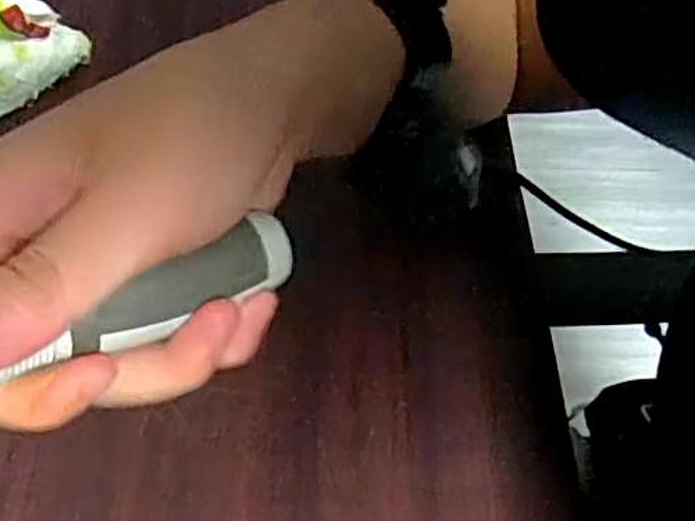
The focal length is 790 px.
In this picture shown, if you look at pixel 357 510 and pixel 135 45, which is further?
pixel 135 45

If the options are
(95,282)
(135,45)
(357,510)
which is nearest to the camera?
(95,282)

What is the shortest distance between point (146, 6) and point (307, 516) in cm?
40.1

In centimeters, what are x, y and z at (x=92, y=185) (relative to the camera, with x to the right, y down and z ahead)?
(-5.7, -1.7, 17.1)

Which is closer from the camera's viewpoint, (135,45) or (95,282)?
(95,282)

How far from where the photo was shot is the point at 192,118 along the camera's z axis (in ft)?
0.648

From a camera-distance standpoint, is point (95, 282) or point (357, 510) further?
point (357, 510)

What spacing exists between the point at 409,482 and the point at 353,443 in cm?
2.7

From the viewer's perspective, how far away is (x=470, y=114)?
1.265 ft

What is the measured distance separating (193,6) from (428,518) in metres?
0.407

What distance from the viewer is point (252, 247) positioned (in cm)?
20.9

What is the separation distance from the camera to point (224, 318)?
0.659 ft

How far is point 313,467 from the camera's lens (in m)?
0.330

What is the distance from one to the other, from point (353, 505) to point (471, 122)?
0.187 metres

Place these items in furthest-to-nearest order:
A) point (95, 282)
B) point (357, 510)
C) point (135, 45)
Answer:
point (135, 45), point (357, 510), point (95, 282)

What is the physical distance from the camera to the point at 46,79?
1.442ft

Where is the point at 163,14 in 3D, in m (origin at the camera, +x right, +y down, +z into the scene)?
(-0.139, -0.186, 0.573)

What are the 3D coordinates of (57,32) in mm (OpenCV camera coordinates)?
(-168, -132, 439)

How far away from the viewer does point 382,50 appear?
27.4 cm

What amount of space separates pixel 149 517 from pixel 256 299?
15.2 centimetres

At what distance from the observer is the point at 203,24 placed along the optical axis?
58.1 centimetres

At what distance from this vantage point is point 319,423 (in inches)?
13.29
